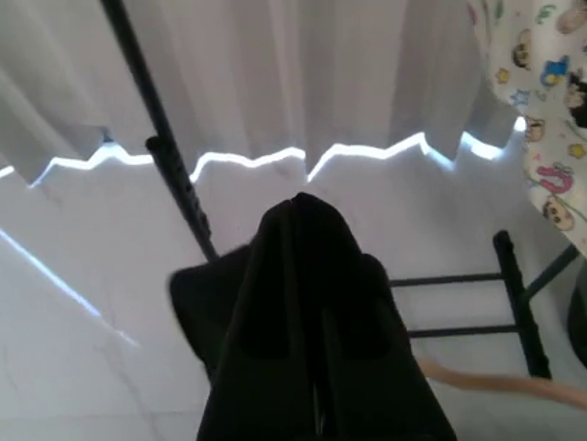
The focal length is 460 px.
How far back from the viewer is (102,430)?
1.102m

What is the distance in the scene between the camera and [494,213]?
1.366 m

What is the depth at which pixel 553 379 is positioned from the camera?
45.09 inches

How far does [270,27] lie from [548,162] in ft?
2.696

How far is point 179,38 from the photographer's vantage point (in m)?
1.234

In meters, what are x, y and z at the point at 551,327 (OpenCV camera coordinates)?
(0.654, 0.273, 1.199)

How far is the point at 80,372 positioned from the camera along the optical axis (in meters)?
1.176

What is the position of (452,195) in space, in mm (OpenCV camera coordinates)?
(475, -75, 1406)

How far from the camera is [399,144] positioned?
151.2cm

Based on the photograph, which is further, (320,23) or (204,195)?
(204,195)

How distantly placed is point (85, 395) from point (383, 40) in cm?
125.4

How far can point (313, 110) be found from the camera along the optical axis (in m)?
1.463

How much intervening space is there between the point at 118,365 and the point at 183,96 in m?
0.809

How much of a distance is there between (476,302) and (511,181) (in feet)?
1.333

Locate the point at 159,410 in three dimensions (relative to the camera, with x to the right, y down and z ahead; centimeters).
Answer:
(-34.0, 48.5, 112.7)

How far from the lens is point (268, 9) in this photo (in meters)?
1.181

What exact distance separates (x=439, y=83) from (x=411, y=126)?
7.57 inches

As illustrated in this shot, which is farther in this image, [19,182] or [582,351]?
[19,182]

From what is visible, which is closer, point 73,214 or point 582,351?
point 582,351

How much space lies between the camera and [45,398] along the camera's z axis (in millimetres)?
1142

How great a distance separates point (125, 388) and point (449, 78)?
1235mm
